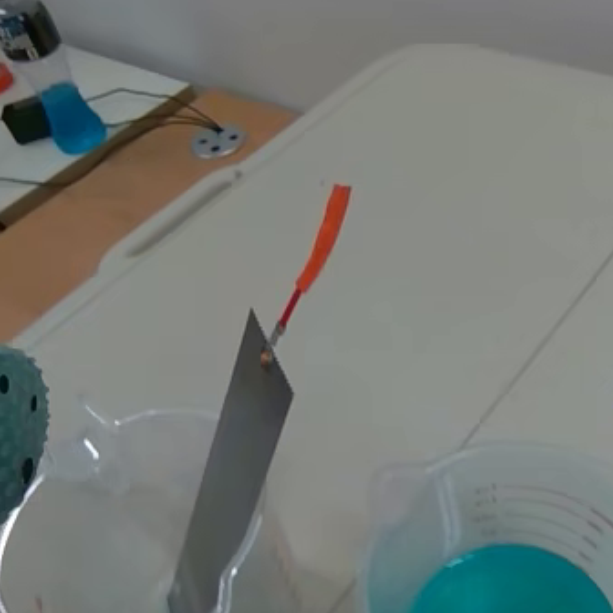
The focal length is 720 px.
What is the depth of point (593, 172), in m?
0.47
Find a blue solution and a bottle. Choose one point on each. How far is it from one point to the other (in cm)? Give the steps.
Blue solution: pixel (77, 128), depth ≈ 94.6 cm
Bottle: pixel (20, 22), depth ≈ 83.0 cm
Offset across the image ≈ 8.9 cm
Depth offset = 94.6 - 83.0 = 11.6 cm
Total distance = √(offset across the image² + depth offset²) = √(8.9² + 11.6²) = 14.6 cm
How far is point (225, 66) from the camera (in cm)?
99.4
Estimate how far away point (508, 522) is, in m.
0.26
